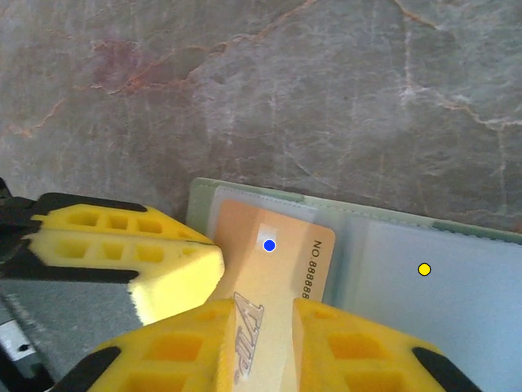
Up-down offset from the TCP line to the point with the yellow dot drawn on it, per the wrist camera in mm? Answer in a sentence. In the eye-in-hand camera, the up/down gap between the gripper's aim and the point with the yellow dot drawn on it is 11 millimeters up.
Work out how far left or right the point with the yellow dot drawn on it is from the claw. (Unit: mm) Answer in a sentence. The horizontal offset in the image from the tool tip to the point with the yellow dot drawn on it is 47 millimeters right.
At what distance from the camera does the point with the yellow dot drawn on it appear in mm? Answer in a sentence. Judging by eye, the point with the yellow dot drawn on it is 93 millimeters from the camera.
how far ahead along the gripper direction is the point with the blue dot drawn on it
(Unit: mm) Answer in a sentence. The axial distance from the jaws to the point with the blue dot drawn on it is 35 millimeters.
